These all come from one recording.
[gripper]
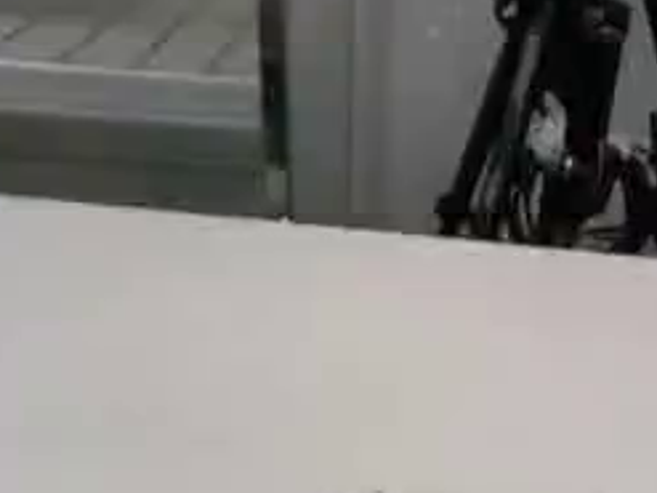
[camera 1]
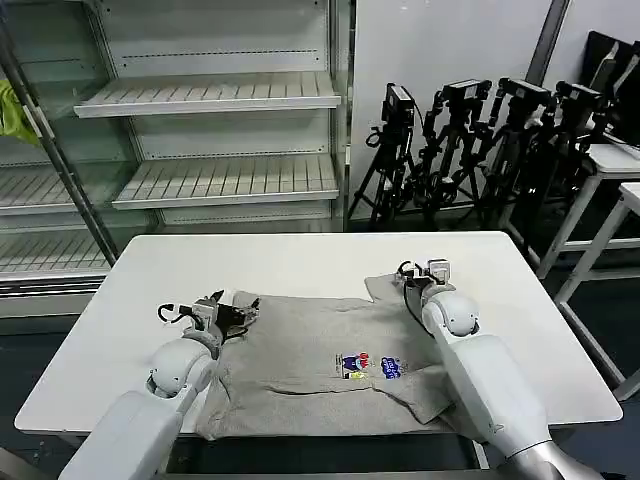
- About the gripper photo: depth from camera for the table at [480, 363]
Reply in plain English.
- The table at [480, 363] sits 28.3 cm from the camera.
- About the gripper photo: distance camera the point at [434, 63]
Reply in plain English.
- In camera coordinates, the point at [434, 63] has a depth of 121.5 cm.
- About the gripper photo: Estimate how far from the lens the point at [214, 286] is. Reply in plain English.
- The point at [214, 286] is at a depth of 33.1 cm.
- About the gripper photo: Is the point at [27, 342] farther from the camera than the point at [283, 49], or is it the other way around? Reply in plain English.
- As for the point at [27, 342] and the point at [283, 49], the farther away is the point at [283, 49].
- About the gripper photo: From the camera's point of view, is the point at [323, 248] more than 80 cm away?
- No
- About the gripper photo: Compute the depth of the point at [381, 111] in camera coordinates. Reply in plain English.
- The point at [381, 111] is at a depth of 122.9 cm.
